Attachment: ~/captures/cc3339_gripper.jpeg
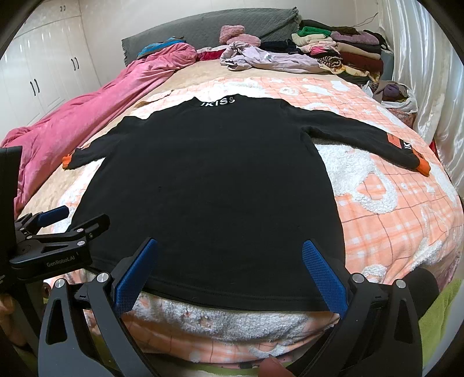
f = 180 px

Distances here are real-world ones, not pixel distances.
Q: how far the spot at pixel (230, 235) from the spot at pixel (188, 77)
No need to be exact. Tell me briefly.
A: approx 1.02 m
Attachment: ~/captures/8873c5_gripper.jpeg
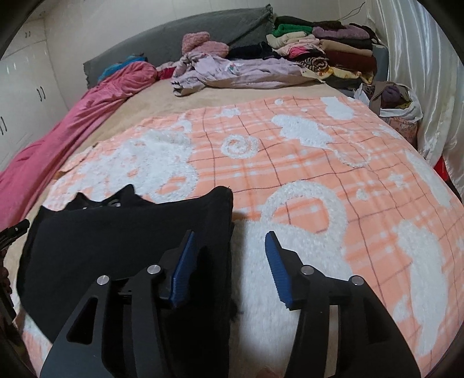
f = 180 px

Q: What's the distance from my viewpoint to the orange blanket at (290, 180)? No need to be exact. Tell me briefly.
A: 0.22 m, roughly.
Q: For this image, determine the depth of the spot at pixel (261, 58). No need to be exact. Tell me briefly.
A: Close to 1.20 m.
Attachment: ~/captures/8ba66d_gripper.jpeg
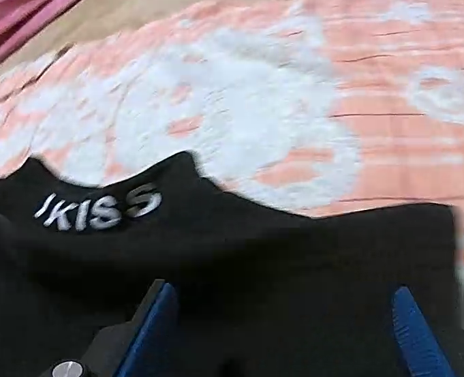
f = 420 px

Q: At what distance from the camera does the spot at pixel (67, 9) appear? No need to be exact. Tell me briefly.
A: That's 0.80 m.
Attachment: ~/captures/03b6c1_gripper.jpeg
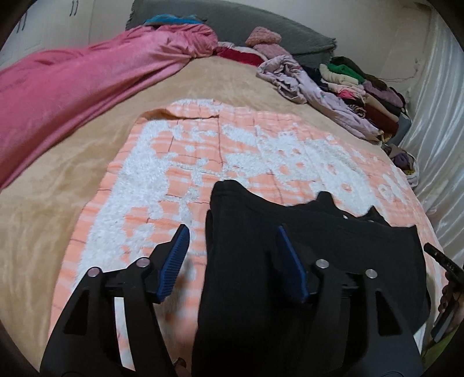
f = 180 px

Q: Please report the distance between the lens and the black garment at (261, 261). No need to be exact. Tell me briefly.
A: About 0.13 m.
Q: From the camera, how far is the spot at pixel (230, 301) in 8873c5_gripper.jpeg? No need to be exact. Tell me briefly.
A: I'd estimate 0.13 m.
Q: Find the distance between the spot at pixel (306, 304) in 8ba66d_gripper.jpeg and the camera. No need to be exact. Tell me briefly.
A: The spot at pixel (306, 304) in 8ba66d_gripper.jpeg sits about 0.15 m away.
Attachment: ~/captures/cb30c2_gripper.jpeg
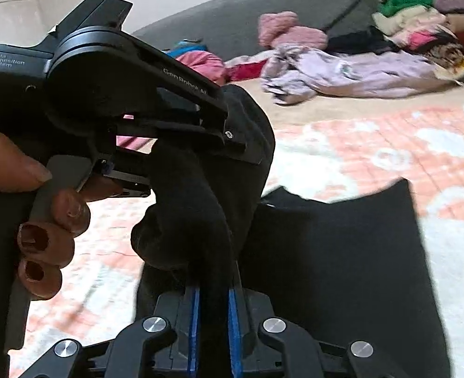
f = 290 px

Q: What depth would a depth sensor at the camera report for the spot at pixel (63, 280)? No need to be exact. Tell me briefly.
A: 0.34 m or so.
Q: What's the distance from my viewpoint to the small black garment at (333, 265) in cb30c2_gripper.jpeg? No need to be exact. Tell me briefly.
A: I'd say 0.23 m.
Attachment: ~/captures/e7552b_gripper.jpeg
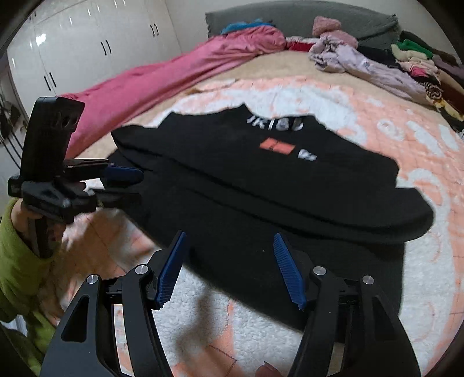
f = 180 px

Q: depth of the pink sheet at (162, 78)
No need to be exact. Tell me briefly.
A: Roughly 0.59 m.
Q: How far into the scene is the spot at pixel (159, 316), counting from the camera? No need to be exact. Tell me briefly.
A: The camera is 0.12 m from the spot at pixel (159, 316).
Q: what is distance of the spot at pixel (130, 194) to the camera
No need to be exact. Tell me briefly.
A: Approximately 0.15 m.
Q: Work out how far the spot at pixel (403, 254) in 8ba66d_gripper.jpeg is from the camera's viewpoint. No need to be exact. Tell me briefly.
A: 0.15 m from the camera.
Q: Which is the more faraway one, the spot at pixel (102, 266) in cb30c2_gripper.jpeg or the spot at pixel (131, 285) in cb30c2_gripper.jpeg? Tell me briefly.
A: That would be the spot at pixel (102, 266) in cb30c2_gripper.jpeg.
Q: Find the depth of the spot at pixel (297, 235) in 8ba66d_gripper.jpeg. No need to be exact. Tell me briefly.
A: Maybe 0.17 m.
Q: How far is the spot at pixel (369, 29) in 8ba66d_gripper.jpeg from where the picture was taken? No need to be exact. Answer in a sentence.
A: The camera is 0.36 m from the spot at pixel (369, 29) in 8ba66d_gripper.jpeg.
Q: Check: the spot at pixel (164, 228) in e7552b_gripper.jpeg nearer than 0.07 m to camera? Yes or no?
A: No.
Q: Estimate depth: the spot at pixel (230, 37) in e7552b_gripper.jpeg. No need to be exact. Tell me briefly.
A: Roughly 1.00 m from the viewpoint.
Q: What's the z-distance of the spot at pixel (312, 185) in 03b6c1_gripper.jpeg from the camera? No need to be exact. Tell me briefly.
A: It's 0.27 m away.
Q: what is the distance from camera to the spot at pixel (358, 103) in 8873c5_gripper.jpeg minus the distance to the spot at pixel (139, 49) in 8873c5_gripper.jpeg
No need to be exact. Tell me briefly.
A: Depth difference is -0.83 m.
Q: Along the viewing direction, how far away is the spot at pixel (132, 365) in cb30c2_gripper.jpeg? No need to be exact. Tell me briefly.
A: Approximately 0.06 m.
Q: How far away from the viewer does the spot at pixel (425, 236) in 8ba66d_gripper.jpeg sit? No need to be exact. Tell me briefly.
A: Maybe 0.15 m.
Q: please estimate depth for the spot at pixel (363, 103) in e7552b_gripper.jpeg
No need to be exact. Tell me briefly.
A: 0.31 m, roughly.
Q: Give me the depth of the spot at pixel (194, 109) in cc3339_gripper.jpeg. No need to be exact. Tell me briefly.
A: Estimated at 0.43 m.
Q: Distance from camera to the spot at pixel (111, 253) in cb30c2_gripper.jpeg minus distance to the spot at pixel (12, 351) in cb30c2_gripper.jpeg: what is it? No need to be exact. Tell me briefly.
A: 0.16 m behind.
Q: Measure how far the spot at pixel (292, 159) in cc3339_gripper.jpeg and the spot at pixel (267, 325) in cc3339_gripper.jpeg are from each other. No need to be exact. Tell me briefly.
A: Roughly 0.23 m in a straight line.
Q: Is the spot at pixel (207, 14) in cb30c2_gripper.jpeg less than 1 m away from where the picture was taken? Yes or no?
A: No.
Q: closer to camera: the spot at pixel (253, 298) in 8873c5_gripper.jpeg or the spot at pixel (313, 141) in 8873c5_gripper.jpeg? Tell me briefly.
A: Closer: the spot at pixel (253, 298) in 8873c5_gripper.jpeg
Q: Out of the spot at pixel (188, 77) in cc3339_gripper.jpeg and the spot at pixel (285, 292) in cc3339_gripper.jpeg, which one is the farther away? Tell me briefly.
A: Probably the spot at pixel (188, 77) in cc3339_gripper.jpeg.
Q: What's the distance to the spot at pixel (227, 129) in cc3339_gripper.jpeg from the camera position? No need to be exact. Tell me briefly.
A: The depth is 0.34 m.
